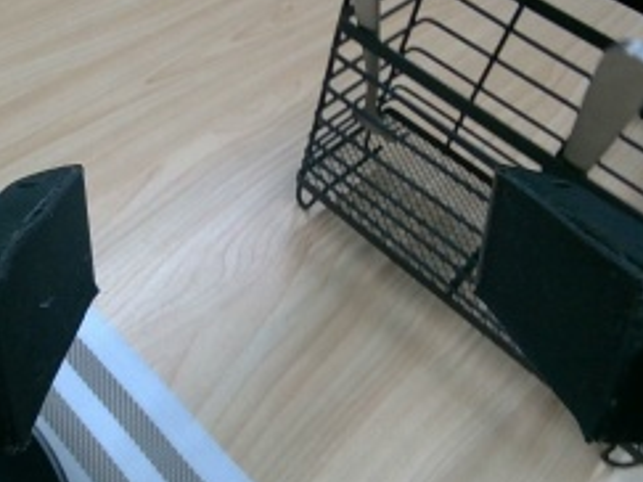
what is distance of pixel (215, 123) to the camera ~35.7 cm
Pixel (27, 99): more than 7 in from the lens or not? Yes
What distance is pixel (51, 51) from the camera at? ~36.9 cm
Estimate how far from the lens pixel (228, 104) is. ~36.8 cm
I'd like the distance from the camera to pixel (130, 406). ~25.1 cm
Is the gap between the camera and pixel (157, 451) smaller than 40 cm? Yes
